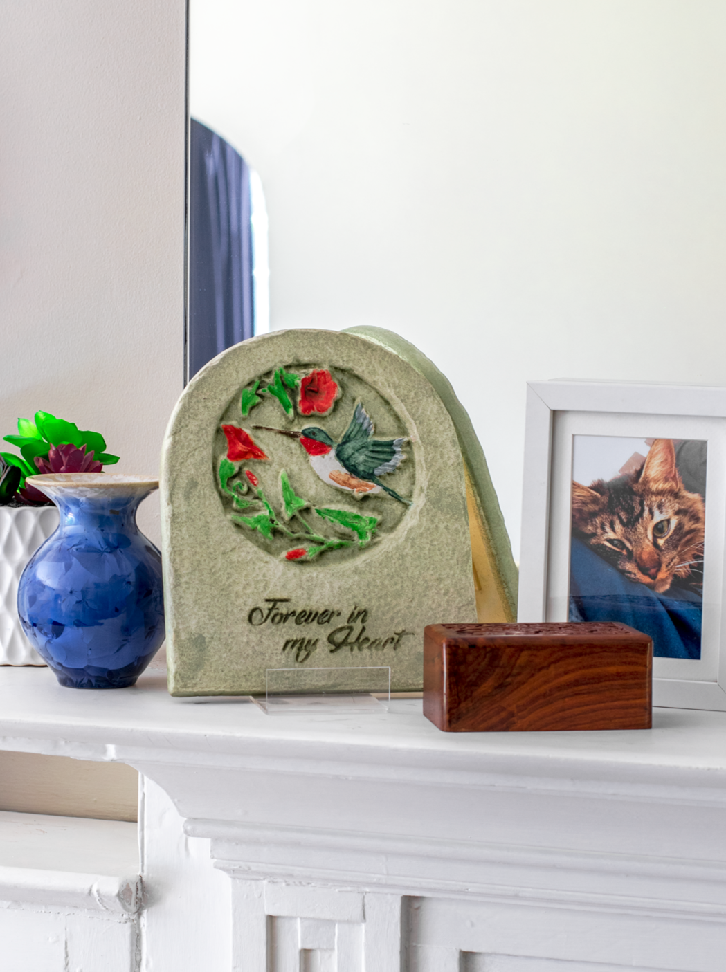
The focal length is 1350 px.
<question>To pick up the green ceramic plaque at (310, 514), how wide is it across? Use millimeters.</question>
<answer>About 214 mm, judging by the image.</answer>
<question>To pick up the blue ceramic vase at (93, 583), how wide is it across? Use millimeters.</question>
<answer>About 94 mm, judging by the image.</answer>
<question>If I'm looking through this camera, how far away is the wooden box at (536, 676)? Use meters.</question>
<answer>About 0.843 m.</answer>
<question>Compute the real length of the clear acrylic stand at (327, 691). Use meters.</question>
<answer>close to 0.092 m</answer>
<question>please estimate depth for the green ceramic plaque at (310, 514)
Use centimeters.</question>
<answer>Roughly 91.5 cm from the viewpoint.</answer>
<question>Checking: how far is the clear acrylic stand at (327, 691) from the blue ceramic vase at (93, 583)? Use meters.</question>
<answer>About 0.172 m.</answer>
